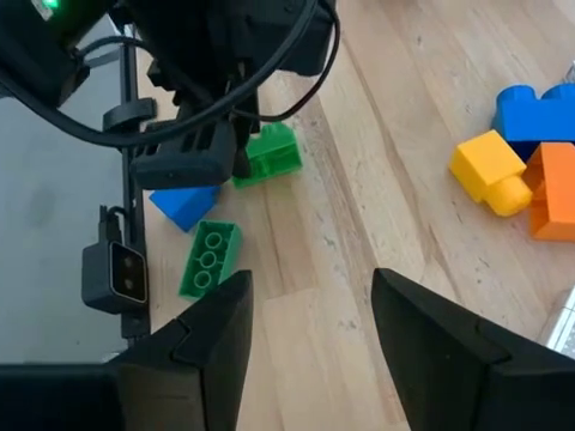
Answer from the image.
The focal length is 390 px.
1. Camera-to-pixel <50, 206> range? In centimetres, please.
Approximately 145.6 cm.
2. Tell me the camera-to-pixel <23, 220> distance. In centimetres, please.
Approximately 144.8 cm.
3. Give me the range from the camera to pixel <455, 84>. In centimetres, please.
Approximately 34.9 cm.
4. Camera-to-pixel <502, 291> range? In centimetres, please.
Approximately 26.9 cm.
